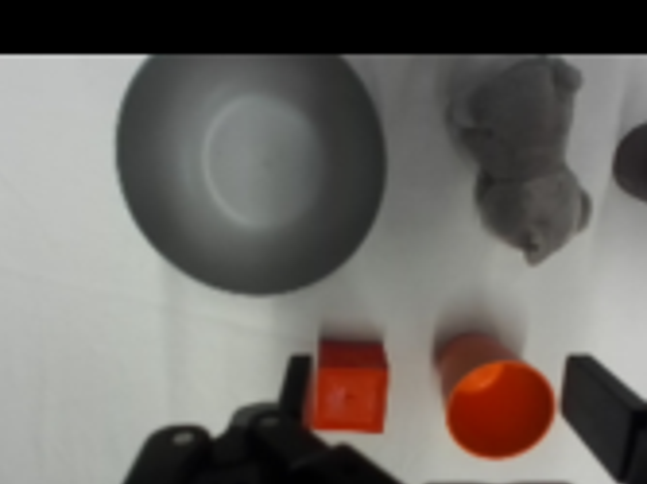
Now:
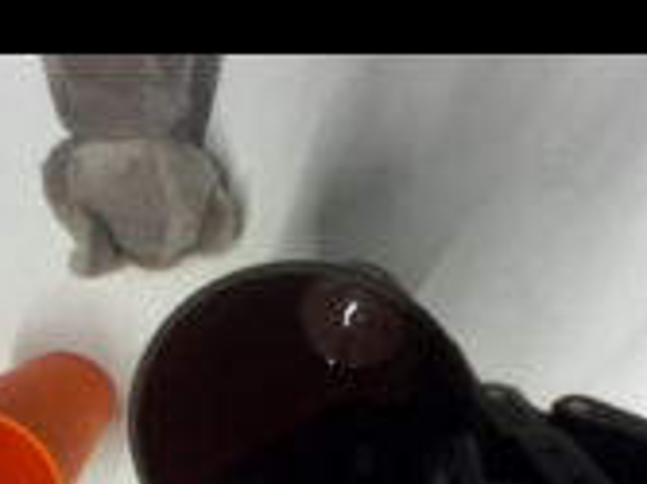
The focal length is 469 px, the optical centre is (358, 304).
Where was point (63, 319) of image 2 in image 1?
[459, 310]
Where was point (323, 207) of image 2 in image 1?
[620, 181]
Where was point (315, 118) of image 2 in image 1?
[607, 125]
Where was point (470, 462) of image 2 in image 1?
on the gripper
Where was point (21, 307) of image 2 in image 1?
[431, 310]
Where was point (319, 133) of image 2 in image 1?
[611, 134]
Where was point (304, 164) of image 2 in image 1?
[603, 157]
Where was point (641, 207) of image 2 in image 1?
out of view
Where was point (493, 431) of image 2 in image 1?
on the gripper
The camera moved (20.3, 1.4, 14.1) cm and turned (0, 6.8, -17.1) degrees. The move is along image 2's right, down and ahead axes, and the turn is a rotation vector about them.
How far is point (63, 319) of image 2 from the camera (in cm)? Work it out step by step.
Same point in image 1: (459, 310)
Lens distortion: small
With the camera's turn undone = (459, 310) rotated by (0, -6.8, 17.1) degrees = (397, 331)
Shift in x = 397 − 63 = 334 px
Pixels from centre = 397 − 358 = 39 px
Depth = (focal length × move right − pixels from centre × move ahead) ÷ shift = (469 × 20.3 − 39 × 14.1) ÷ 334 = (9520.7 − 549.9) ÷ 334 = 8970.8 ÷ 334 = 26.9 cm
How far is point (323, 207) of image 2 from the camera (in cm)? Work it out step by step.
Same point in image 1: (620, 181)
Lens distortion: small
With the camera's turn undone = (620, 181) rotated by (0, -6.8, 17.1) degrees = (574, 258)
Shift in x = 574 − 323 = 251 px
Pixels from centre = 574 − 358 = 216 px
Depth = (focal length × move right − pixels from centre × move ahead) ÷ shift = (469 × 20.3 − 216 × 14.1) ÷ 251 = (9520.7 − 3045.6) ÷ 251 = 6475.1 ÷ 251 = 25.8 cm
